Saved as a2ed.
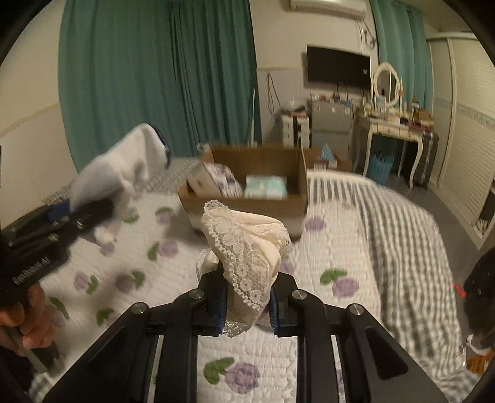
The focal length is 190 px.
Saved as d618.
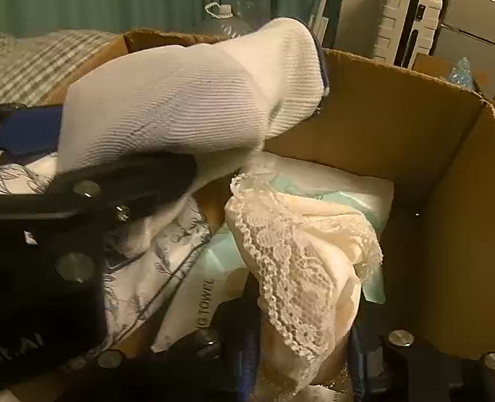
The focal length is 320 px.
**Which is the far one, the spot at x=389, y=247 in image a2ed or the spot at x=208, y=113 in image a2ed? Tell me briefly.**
That's the spot at x=208, y=113 in image a2ed.

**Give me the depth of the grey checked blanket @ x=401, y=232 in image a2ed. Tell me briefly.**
Depth: 295 mm.

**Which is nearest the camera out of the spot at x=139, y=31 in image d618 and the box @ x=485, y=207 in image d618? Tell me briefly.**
That's the box @ x=485, y=207 in image d618.

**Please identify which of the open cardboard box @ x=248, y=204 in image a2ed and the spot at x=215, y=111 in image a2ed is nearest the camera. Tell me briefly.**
Going with the open cardboard box @ x=248, y=204 in image a2ed.

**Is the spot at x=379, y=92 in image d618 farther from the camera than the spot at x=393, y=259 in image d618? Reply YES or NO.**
NO

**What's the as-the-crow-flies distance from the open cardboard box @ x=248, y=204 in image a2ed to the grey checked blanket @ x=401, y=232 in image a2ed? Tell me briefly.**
323 mm

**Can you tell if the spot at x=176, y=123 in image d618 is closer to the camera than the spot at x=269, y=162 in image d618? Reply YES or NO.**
YES

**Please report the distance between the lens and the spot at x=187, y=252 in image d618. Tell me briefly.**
Roughly 129 mm from the viewpoint.

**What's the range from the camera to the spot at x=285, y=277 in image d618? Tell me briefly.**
88 mm from the camera.

